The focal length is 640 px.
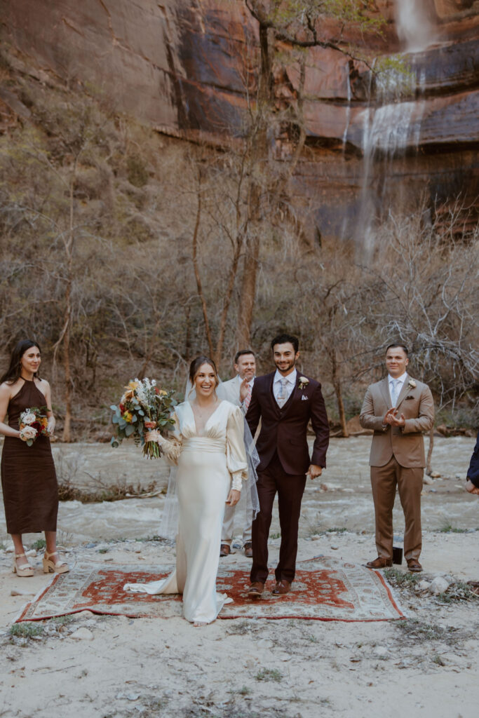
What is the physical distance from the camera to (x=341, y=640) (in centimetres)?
442

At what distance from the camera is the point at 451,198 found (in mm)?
30703

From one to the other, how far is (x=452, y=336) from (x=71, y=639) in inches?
492

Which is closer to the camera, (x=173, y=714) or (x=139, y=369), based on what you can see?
(x=173, y=714)

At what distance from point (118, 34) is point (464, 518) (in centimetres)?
3035

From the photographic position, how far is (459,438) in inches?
712

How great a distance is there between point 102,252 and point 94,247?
336mm

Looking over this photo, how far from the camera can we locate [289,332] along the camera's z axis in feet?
76.0

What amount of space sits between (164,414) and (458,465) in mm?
11179

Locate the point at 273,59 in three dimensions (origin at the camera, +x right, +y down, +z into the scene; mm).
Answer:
(1021, -8908, 18906)

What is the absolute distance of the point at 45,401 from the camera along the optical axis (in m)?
6.13

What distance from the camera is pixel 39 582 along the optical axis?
5.72 m

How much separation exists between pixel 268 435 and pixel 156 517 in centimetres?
504

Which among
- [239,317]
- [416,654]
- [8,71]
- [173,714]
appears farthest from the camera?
[8,71]

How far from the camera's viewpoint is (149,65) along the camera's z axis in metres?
32.3

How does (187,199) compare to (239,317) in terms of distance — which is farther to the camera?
(187,199)

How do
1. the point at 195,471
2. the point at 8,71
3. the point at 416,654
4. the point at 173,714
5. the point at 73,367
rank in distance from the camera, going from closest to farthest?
the point at 173,714 < the point at 416,654 < the point at 195,471 < the point at 73,367 < the point at 8,71

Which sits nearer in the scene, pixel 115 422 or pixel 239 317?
pixel 115 422

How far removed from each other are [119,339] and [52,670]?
62.0ft

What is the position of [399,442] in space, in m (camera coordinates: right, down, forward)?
(1.53, 0.80, 6.09)

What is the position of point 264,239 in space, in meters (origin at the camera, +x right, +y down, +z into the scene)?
(0.83, -3.93, 20.89)

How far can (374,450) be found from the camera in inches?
245

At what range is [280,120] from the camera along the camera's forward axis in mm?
18266
